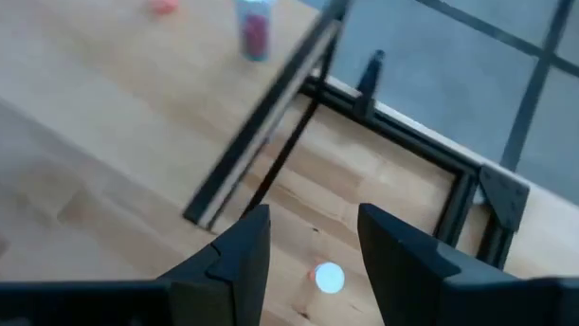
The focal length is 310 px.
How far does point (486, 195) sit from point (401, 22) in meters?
1.39

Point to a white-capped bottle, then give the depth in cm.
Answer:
(329, 278), 27.6 cm

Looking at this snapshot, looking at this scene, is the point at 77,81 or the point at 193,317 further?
the point at 77,81

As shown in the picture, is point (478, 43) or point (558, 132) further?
point (478, 43)

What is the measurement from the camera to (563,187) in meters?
1.28

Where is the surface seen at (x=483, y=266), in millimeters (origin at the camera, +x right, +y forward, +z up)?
(40, 63, -22)

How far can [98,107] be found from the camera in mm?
219

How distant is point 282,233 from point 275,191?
4.9cm

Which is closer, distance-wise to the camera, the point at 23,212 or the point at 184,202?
the point at 184,202

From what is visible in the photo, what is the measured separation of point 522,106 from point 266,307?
158.0cm

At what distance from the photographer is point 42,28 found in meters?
0.24

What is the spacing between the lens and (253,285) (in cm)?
7.5

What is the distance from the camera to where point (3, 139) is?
35.6 cm

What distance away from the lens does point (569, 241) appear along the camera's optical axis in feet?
1.19

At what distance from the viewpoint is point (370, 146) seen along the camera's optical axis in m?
0.39

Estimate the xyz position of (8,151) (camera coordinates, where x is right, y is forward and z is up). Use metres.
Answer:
(-0.325, 0.352, 0.014)

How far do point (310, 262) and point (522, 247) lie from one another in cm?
24.9

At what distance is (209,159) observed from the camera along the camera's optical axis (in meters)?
0.21
